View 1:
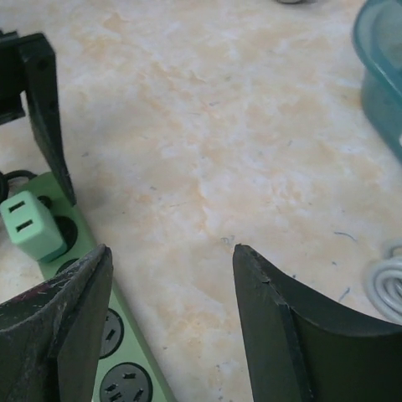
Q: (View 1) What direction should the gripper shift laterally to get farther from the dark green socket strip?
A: right
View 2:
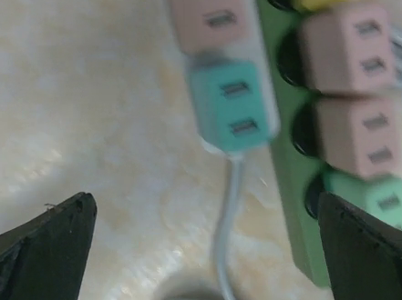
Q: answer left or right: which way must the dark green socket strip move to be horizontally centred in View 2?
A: left
